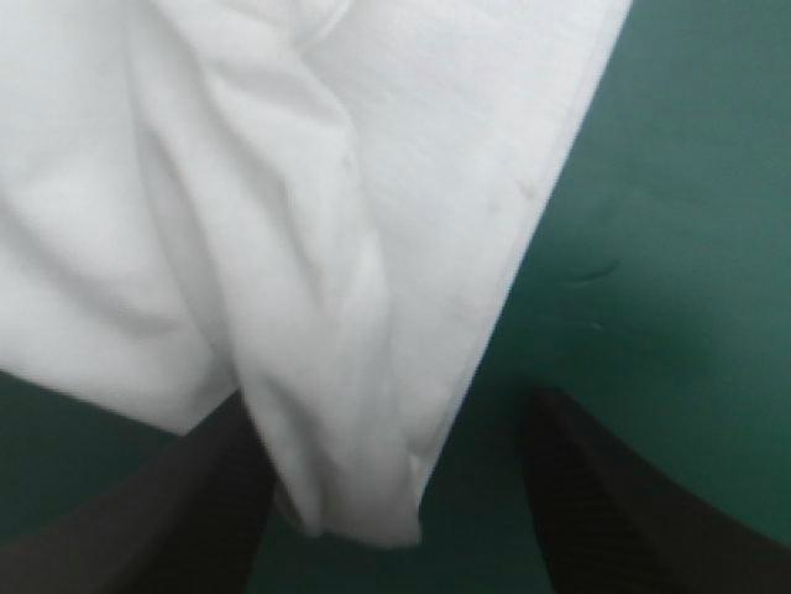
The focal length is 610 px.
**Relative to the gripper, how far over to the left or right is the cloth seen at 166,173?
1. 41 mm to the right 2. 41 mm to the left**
2

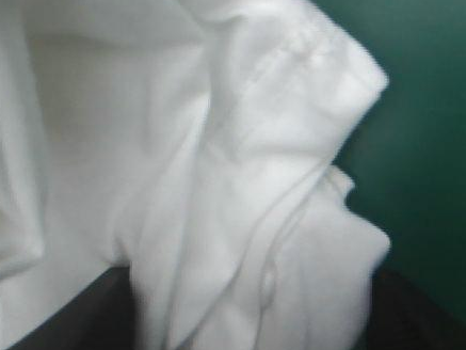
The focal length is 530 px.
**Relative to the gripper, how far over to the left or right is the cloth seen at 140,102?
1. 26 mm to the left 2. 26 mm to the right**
1

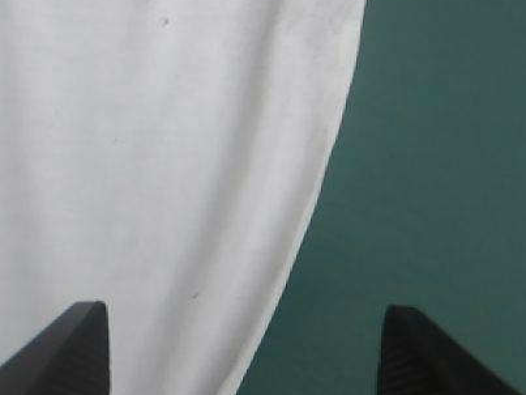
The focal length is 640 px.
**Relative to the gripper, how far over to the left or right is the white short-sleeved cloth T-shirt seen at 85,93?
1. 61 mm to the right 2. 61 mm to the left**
2

